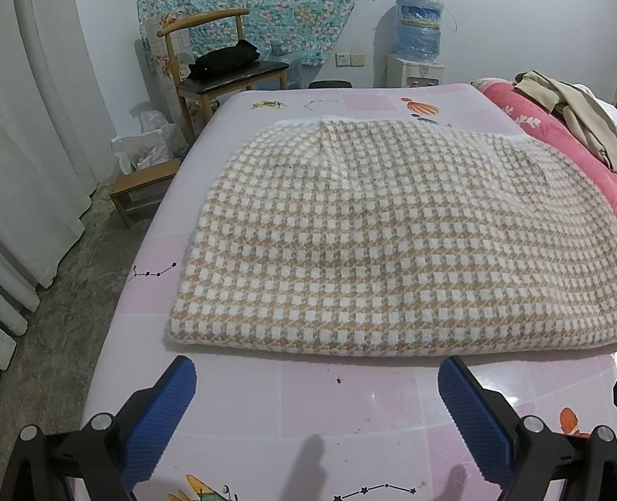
The segment joining the tan-and-white houndstooth garment at pixel (387, 243) and the pink table at pixel (362, 413) has a length of 12.4 cm.
The z-distance from the camera to the wooden chair at pixel (258, 72) is 101.0 cm.
The pink table at pixel (362, 413) sits 17.3 cm from the camera.
The distance of the wooden chair at pixel (258, 72) from the spot at (98, 199) is about 99.8 cm.
Between the spot at (505, 221) and the spot at (167, 64), the more distant from the lens is the spot at (167, 64).
The distance between the lens and the tan-and-white houndstooth garment at pixel (387, 243) is 22.0 cm.
The spot at (308, 241) lies at roughly 23.5 cm from the camera.
